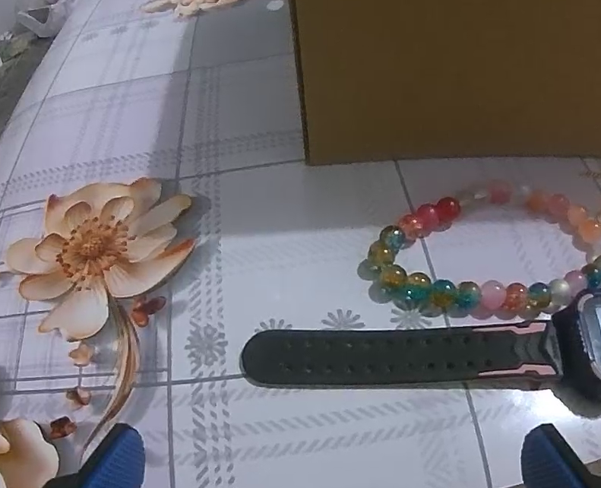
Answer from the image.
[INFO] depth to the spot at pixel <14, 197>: 21.5cm
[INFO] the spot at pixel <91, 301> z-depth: 17.2cm
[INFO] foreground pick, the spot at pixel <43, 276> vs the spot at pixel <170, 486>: the spot at pixel <170, 486>
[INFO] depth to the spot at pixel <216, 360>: 15.7cm
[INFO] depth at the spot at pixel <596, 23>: 14.1cm
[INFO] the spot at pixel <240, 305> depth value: 17.0cm
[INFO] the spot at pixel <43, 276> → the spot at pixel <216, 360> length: 9.0cm
